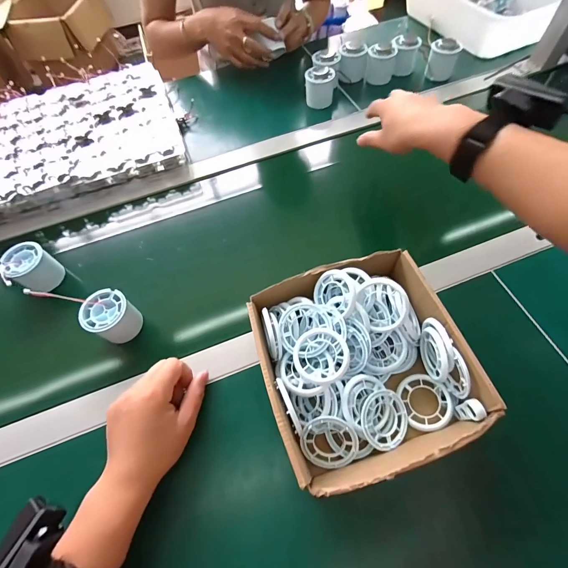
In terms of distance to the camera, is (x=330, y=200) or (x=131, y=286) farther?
(x=330, y=200)

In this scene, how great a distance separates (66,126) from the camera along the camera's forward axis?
1.786 feet

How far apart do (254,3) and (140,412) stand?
830 millimetres

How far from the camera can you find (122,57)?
84.44 inches

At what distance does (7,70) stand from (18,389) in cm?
195.8

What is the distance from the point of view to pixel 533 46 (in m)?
0.617

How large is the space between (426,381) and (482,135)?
0.262 metres

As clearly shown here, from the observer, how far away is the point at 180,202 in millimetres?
607

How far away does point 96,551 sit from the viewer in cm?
25.8

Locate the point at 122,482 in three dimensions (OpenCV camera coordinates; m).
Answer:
(-0.146, 0.179, 0.280)

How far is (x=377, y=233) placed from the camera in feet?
3.546

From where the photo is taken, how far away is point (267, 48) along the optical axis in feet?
2.002

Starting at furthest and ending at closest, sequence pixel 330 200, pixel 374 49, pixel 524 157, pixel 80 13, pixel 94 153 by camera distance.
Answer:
pixel 80 13
pixel 330 200
pixel 374 49
pixel 94 153
pixel 524 157

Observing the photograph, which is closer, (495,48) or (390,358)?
(390,358)

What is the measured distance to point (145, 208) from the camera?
0.590 m

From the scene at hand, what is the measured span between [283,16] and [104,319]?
0.643 m

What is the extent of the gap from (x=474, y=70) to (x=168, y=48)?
0.665 m

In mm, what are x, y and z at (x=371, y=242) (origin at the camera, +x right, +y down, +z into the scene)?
(309, -149, 1100)

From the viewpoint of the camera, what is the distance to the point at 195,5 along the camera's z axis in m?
0.734

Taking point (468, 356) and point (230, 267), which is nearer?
point (468, 356)

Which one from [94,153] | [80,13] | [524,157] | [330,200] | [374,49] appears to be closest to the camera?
[524,157]

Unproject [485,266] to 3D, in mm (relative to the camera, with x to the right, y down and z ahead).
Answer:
(271, -23, 418)

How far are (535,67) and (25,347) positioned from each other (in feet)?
6.247
